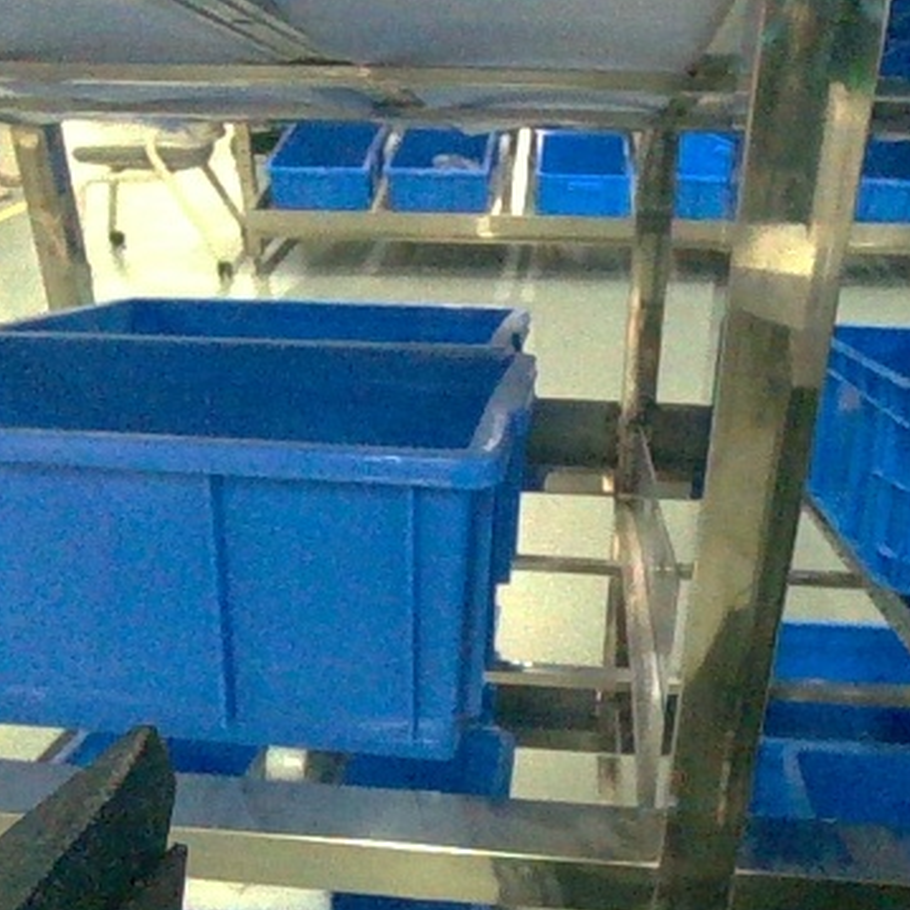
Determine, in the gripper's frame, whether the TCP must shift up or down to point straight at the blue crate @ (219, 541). down
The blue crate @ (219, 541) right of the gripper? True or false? false
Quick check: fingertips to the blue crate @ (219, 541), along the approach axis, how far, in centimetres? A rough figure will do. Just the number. 36
